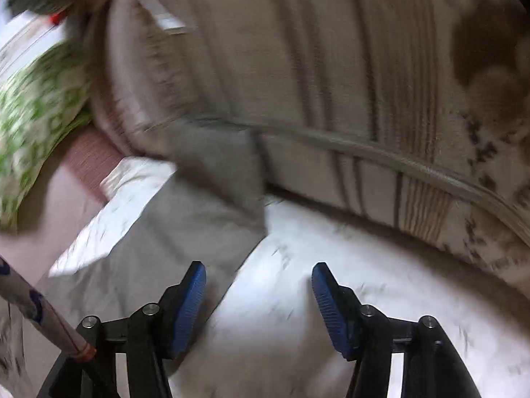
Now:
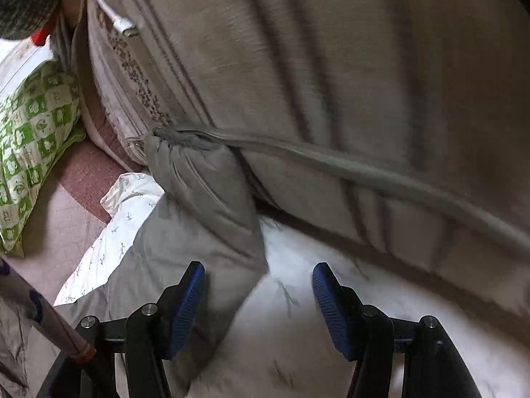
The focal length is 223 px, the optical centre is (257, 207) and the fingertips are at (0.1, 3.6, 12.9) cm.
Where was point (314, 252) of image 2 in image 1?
[307, 219]
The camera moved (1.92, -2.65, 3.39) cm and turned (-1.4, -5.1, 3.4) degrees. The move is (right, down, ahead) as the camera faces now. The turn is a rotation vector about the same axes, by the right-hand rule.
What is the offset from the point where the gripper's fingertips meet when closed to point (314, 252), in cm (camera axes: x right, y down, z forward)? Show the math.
In image 1: (307, 219)
Lens distortion: small
With the camera's turn undone = (307, 219) rotated by (1.4, 5.1, -3.4) degrees = (329, 210)
Parallax in y = 210 - 252 = -42 px
Pixels from centre = 210 - 207 = 3 px
Depth = (focal length · move down - pixels from centre · move ahead) / parallax = (223 · (-2.65) - 3 · 3.39) / (-42) = (-590.95 - 10.17) / (-42) = -601.12 / (-42) = 14.3 cm
Right of the camera ≈ 3.8 cm
Down from the camera ≈ 3.0 cm
From the fingertips = (right, down, depth) - fingertips = (3.8, 3.0, 14.3) - (0.1, 3.6, 12.9) = (3.7, -0.6, 1.4) cm
If I closed now, would that point be between the fingertips? maybe
